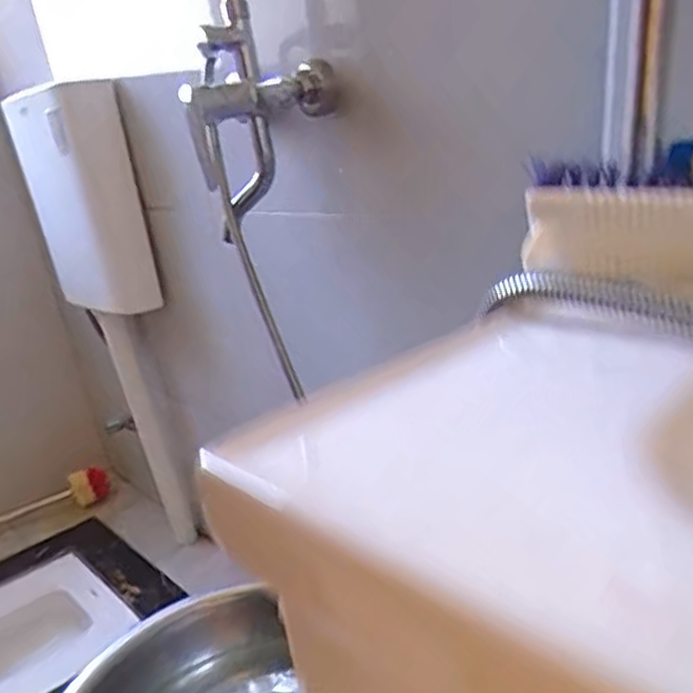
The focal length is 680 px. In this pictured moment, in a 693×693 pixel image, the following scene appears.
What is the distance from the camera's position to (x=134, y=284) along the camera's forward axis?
49.81 inches

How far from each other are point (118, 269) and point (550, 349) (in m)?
1.066

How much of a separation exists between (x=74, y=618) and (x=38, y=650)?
0.282 ft

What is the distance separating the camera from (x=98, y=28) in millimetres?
1937

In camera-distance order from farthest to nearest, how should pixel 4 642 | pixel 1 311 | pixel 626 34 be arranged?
pixel 1 311 → pixel 4 642 → pixel 626 34

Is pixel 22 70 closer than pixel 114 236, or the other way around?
pixel 114 236

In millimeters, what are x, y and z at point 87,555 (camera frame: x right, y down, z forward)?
(-598, 486, 1580)

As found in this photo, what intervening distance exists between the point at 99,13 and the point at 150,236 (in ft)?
3.362

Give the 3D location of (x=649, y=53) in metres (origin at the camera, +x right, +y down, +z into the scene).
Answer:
(0.192, -0.185, 0.434)

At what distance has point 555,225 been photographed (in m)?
0.357

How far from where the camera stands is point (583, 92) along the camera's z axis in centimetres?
50.7

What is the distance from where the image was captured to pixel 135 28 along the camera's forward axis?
194.9cm

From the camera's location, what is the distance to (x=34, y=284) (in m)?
1.952

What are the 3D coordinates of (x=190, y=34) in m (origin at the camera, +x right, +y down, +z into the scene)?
(-0.418, -0.840, 1.937)

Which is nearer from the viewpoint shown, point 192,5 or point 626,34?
point 626,34

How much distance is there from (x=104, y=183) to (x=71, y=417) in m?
0.939

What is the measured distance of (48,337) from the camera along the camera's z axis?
6.395ft

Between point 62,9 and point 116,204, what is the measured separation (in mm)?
1014

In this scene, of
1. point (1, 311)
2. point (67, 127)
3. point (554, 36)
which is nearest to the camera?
point (554, 36)

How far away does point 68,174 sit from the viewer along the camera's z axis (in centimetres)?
121.3

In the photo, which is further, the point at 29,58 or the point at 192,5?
the point at 192,5

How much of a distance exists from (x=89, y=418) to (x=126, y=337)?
579 mm

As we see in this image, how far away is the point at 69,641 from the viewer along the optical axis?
140.7 centimetres
